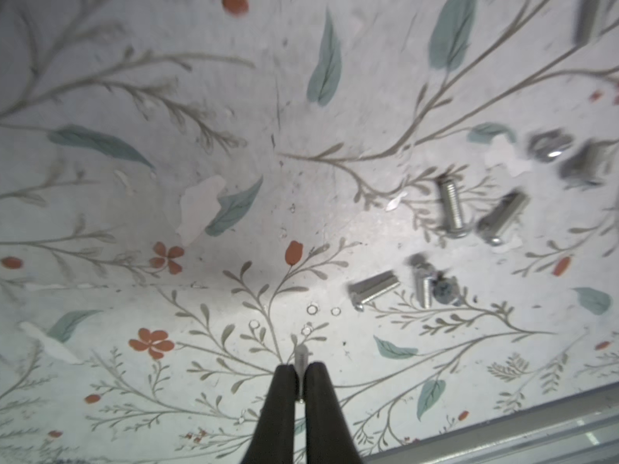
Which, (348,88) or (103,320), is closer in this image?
(348,88)

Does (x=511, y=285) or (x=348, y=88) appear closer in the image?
(x=348, y=88)

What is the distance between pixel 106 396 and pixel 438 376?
0.180 m

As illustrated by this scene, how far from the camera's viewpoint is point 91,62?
8.2 cm

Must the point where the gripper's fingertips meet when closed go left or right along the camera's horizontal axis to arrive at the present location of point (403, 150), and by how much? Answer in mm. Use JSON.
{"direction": "right", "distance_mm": 36}

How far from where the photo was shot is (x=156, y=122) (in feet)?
0.295

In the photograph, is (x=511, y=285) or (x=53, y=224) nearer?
(x=53, y=224)

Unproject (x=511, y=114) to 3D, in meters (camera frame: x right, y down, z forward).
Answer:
(0.075, -0.041, 0.097)

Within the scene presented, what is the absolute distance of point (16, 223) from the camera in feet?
0.325

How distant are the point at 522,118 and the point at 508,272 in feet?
0.215

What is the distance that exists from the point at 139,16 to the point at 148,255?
0.256 feet

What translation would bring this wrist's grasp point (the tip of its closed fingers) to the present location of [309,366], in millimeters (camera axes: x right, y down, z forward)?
(0, -3, 2)

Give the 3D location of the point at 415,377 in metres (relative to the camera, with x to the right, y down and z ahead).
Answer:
(0.060, 0.077, 0.147)

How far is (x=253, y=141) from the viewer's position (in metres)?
0.095

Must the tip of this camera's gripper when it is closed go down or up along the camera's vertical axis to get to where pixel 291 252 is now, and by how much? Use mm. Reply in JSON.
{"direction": "up", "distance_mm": 42}

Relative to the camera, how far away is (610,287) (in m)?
0.134

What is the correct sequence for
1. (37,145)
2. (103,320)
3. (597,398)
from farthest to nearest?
(597,398), (103,320), (37,145)

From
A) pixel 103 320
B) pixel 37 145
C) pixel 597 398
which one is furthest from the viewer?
pixel 597 398

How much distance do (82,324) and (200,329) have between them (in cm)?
5.2

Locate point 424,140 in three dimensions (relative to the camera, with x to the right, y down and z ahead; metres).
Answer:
(0.043, -0.032, 0.099)

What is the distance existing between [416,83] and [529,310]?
0.407 ft

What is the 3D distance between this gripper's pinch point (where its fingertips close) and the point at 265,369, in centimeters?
4.9

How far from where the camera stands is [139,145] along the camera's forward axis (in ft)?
0.302

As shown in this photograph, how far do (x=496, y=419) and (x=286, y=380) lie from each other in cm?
17.5

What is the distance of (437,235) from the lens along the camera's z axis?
0.114 meters

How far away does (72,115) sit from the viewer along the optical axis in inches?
3.44

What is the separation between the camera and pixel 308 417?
0.231 ft
